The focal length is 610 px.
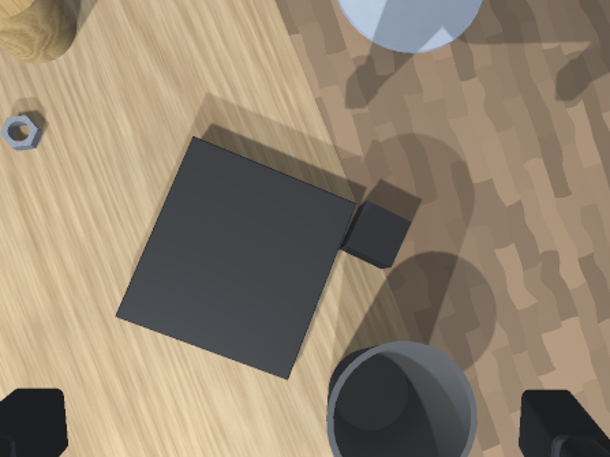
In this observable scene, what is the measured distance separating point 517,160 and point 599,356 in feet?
0.425

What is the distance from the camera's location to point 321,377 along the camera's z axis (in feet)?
1.116

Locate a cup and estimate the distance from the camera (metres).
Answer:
(400, 419), 0.334 metres

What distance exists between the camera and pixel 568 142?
0.367 m

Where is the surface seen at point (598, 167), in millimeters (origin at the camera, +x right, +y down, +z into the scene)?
(183, -38, 367)

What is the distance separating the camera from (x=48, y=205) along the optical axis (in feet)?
1.108

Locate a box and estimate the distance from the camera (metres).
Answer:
(236, 259), 0.322 metres

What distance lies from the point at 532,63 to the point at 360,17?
11.1cm

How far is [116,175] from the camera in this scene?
34.2cm

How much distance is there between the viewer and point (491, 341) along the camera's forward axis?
351 mm

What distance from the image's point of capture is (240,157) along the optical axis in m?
0.328

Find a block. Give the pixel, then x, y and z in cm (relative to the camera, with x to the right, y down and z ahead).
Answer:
(375, 235), at (3.8, 0.4, 32.3)

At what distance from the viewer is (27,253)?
0.334 metres

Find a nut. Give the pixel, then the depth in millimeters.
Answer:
(11, 128), 336 millimeters

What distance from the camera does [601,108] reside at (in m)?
0.372

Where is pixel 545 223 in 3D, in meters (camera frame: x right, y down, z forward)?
(0.146, -0.003, 0.361)
